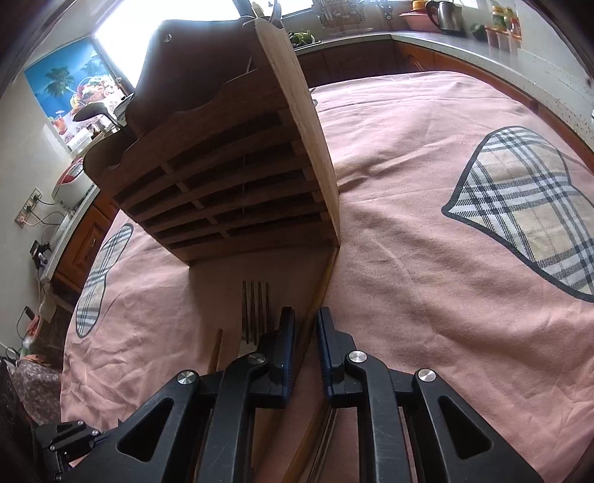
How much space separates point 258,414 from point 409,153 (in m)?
0.230

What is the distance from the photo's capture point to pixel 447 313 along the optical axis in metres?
0.100

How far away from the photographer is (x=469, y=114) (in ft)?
0.599

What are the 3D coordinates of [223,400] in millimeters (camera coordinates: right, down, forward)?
(-24, 45, 57)

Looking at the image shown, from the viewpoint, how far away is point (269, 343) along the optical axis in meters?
0.093

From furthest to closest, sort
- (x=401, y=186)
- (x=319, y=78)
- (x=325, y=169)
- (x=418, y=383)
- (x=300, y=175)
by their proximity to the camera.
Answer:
(x=319, y=78), (x=401, y=186), (x=325, y=169), (x=300, y=175), (x=418, y=383)

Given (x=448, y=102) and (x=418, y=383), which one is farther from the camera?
(x=448, y=102)

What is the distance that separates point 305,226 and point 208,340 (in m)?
0.101

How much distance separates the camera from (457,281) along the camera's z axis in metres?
0.108

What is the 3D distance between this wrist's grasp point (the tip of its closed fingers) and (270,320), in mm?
21

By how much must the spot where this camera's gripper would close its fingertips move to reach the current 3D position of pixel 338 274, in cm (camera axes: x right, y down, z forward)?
(2.1, -2.5, 1.0)

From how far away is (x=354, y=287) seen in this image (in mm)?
130

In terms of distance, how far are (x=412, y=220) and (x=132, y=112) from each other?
0.179 m

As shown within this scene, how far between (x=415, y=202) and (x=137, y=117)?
18.0 centimetres

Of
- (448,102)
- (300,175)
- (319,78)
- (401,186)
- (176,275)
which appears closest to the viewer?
(300,175)

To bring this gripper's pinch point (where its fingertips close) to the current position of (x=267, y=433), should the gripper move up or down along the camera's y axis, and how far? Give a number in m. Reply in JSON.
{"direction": "down", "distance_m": 0.061}

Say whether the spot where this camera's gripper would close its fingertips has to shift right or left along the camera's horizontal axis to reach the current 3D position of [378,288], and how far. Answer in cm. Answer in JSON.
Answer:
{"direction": "right", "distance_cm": 4.2}

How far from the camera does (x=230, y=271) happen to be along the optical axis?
0.550 ft

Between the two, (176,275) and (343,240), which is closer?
(343,240)

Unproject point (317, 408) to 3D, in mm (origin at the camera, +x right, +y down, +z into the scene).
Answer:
(8, 78, 97)

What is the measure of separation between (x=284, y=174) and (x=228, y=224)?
5.5cm

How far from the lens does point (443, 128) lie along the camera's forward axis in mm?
182

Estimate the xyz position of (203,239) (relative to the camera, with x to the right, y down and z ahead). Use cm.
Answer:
(-7.3, -1.1, 15.8)

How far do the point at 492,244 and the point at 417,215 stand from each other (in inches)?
2.25

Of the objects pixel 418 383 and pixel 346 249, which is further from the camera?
pixel 346 249

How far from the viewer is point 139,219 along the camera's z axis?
0.139 metres

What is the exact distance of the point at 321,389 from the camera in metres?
0.103
